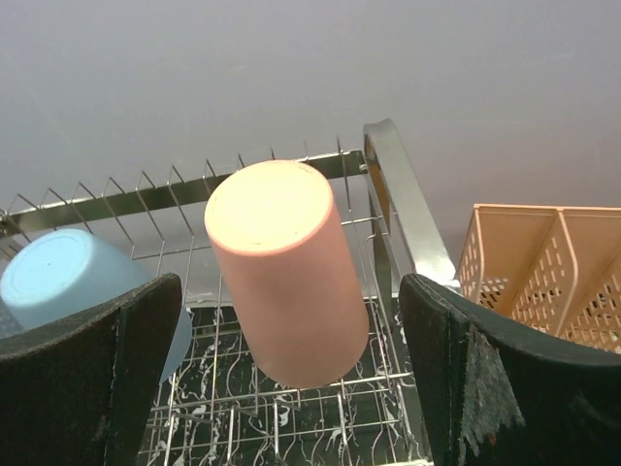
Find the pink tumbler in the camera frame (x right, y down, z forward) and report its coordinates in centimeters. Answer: (-1.7, -0.6, 16.9)
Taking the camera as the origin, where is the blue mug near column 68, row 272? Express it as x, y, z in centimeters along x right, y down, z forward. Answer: (-12.8, 1.9, 20.0)
